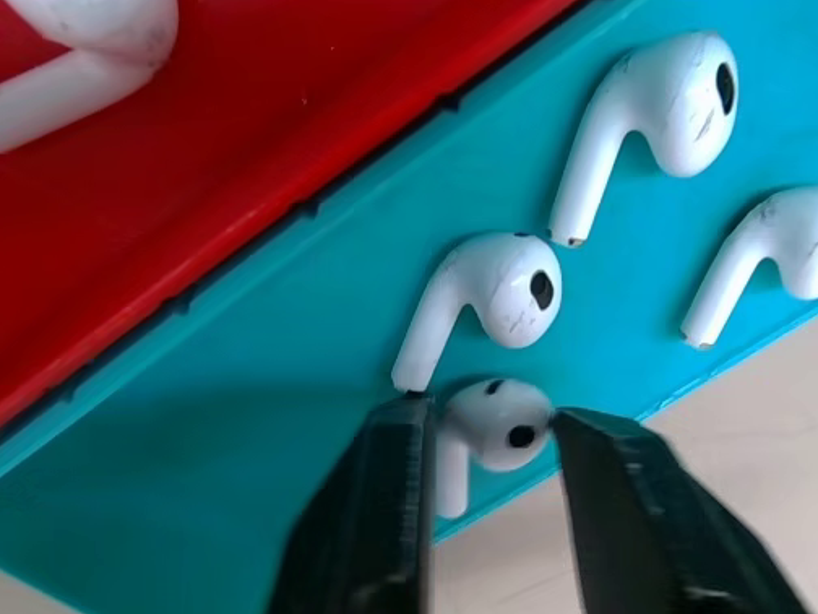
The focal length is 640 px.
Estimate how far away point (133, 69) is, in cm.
7.4
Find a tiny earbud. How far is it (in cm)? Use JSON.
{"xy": [507, 275], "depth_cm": 8.7}
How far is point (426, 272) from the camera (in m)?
0.093
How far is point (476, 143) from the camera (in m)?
0.085
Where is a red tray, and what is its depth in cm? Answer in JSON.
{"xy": [73, 231], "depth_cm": 8.7}
